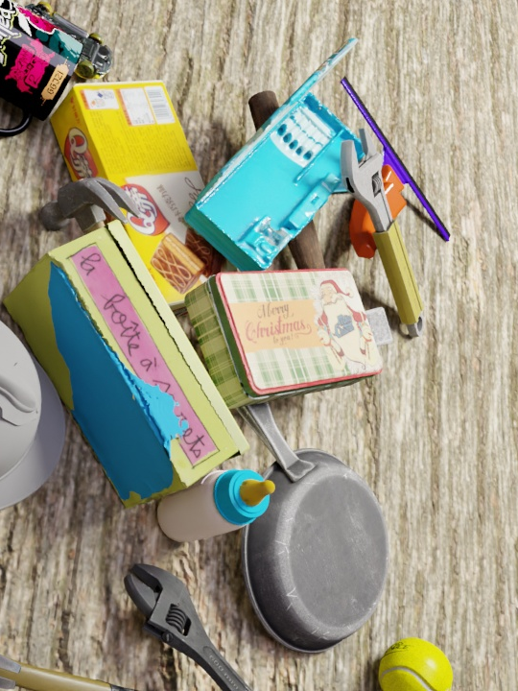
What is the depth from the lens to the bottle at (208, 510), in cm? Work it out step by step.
Edges: (165, 535), (272, 481)
Actual size parallel to the image plane ≈ 10.0 cm
Size in the image = √((272 − 165)² + (535 − 481)²) = 120 px
Focal length ≈ 880 px
Depth = focal length × actual size ÷ size in the image = 880 × 10.0 ÷ 120 = 73.3 cm
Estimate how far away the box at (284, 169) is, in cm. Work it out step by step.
Edges: (356, 38), (185, 219)
Actual size parallel to the image plane ≈ 23.7 cm
Size in the image = √((356 − 185)² + (219 − 38)²) = 249 px
Depth = focal length × actual size ÷ size in the image = 880 × 23.7 ÷ 249 = 83.8 cm
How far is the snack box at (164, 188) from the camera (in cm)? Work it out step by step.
Edges: (91, 82), (179, 307)
Actual size parallel to the image plane ≈ 23.5 cm
Size in the image = √((179 − 91)² + (307 − 82)²) = 242 px
Depth = focal length × actual size ÷ size in the image = 880 × 23.5 ÷ 242 = 85.5 cm
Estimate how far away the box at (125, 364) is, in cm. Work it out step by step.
Edges: (52, 249), (193, 484)
Actual size parallel to the image plane ≈ 23.3 cm
Size in the image = √((193 − 52)² + (484 − 249)²) = 274 px
Depth = focal length × actual size ÷ size in the image = 880 × 23.3 ÷ 274 = 74.8 cm
